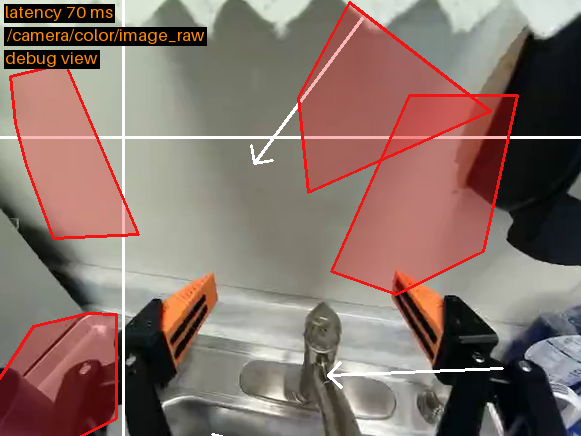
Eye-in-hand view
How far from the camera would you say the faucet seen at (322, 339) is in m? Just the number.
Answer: 0.266
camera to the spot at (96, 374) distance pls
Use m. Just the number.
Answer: 0.102
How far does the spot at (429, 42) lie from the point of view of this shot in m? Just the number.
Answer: 0.197
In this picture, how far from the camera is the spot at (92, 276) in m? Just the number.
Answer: 0.475
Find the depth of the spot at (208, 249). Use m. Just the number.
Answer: 0.398
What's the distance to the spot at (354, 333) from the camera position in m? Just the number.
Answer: 0.403
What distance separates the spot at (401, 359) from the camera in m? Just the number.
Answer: 0.401
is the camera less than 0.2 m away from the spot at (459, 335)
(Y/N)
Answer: Y
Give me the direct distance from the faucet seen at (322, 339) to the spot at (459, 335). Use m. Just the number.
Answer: 0.194
